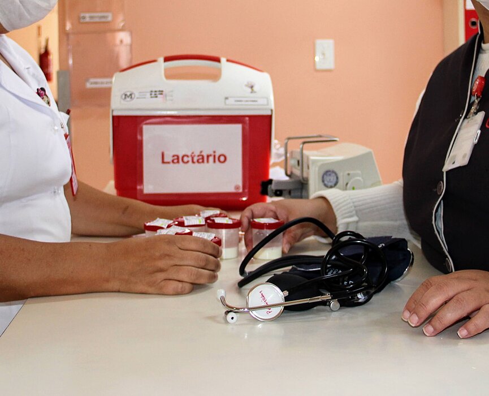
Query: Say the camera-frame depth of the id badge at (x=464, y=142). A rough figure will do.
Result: 136 centimeters
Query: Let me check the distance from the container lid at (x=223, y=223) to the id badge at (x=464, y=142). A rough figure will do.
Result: 43 centimeters
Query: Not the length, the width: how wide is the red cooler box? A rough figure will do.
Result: 37 centimeters
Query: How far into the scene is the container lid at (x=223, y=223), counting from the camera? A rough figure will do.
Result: 150 centimeters
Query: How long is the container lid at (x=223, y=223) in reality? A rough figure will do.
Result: 6 centimeters
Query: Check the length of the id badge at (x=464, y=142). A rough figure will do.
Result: 11 centimeters
